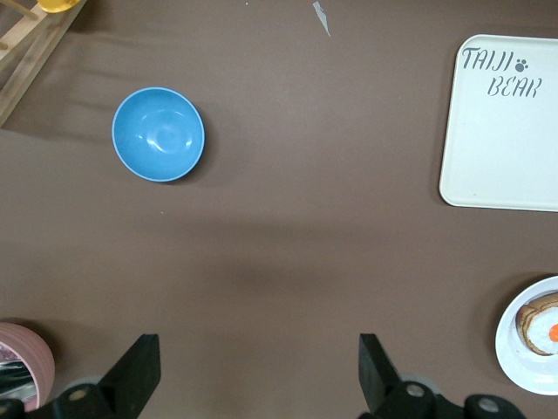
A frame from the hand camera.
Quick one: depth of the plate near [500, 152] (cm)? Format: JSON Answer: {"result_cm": 54.8}
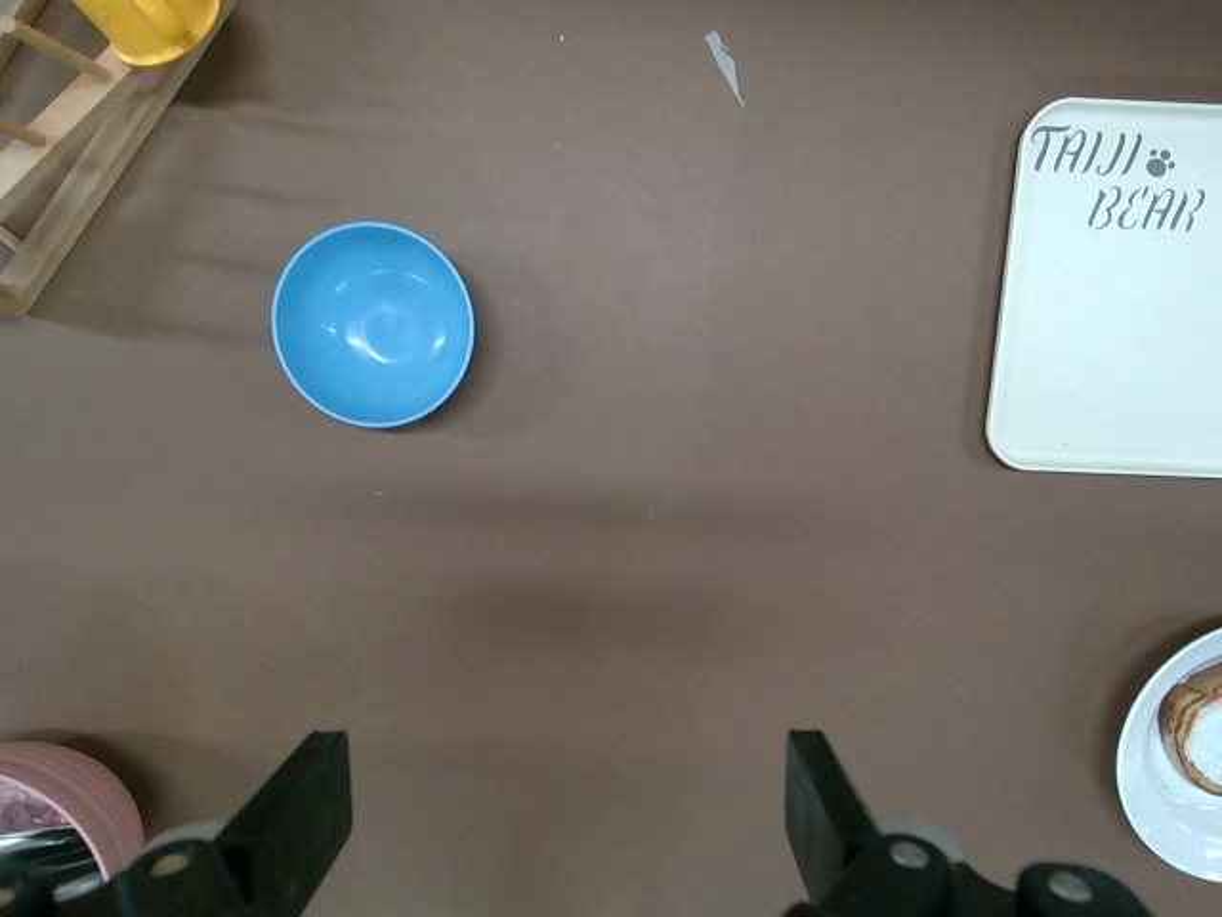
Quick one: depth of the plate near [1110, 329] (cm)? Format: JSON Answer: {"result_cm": 54.7}
